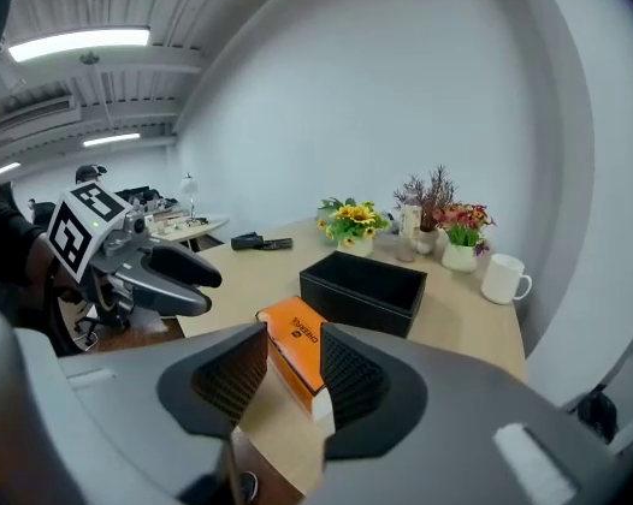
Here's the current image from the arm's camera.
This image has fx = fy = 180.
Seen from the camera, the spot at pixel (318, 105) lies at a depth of 99 cm.
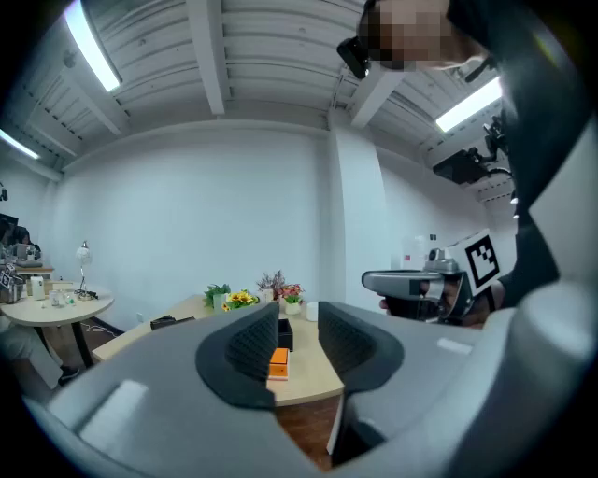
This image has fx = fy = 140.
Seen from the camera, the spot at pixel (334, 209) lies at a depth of 140 cm.
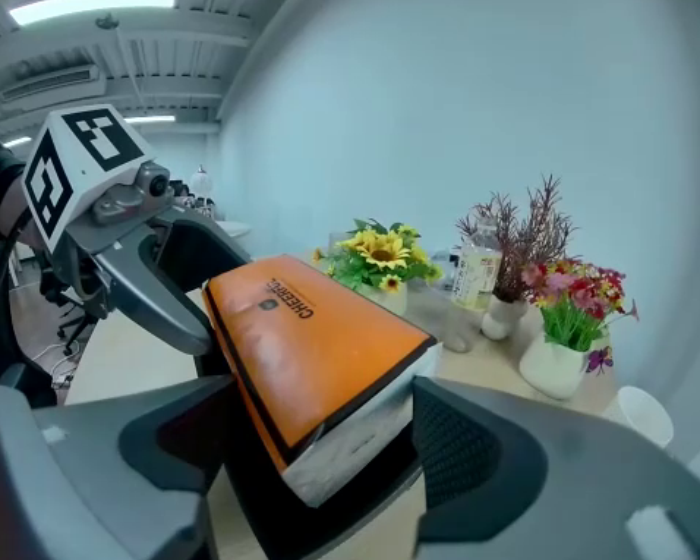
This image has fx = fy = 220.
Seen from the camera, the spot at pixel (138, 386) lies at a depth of 21 cm.
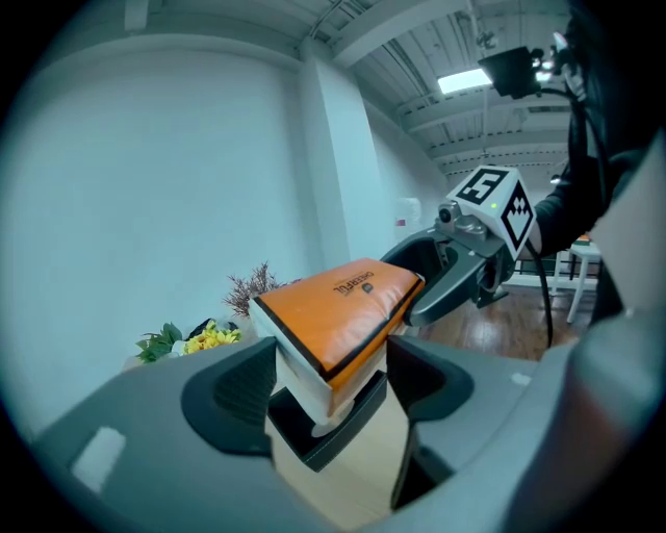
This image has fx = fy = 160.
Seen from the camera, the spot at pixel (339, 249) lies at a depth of 105 cm.
